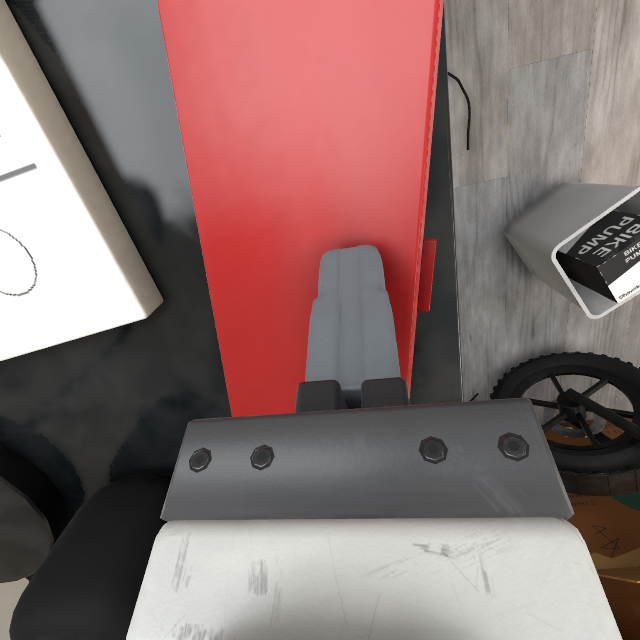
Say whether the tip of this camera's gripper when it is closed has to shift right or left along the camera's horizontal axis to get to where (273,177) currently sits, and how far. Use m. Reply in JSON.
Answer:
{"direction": "left", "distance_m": 0.028}

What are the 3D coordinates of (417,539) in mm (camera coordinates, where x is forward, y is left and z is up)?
(54, -15, -33)

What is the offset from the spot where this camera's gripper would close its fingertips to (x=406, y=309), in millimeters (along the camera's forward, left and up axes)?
(6, -21, -16)

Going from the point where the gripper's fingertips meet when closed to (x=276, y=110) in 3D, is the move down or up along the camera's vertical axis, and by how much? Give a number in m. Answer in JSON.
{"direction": "up", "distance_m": 0.050}

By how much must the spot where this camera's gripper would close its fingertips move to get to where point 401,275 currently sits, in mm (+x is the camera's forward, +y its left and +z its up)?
(1, -18, -4)

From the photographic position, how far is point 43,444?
265mm

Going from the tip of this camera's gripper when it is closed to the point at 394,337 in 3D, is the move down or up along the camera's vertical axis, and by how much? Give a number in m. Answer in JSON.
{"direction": "down", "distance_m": 0.024}

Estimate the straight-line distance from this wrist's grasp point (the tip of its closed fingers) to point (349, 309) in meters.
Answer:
0.030

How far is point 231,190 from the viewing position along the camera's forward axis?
0.137 meters

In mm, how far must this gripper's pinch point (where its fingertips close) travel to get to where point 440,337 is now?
121

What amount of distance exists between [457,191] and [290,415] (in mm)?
970

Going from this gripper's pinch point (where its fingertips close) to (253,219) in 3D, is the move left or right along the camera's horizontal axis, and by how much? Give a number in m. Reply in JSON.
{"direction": "left", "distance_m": 0.037}

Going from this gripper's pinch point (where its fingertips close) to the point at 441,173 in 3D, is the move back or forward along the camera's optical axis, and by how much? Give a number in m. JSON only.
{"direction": "forward", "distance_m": 0.057}

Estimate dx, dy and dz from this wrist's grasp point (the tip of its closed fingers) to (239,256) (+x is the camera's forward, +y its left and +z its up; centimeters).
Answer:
(2.0, 4.5, 0.7)

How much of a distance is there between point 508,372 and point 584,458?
0.330 meters

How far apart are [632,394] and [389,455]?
3.740ft

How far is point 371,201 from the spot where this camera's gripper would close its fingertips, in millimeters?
22

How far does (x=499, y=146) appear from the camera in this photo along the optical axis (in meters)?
0.864

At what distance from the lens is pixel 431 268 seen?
0.141 meters

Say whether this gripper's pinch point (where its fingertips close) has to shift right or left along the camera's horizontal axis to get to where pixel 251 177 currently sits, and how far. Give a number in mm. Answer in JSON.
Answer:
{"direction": "left", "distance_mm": 37}
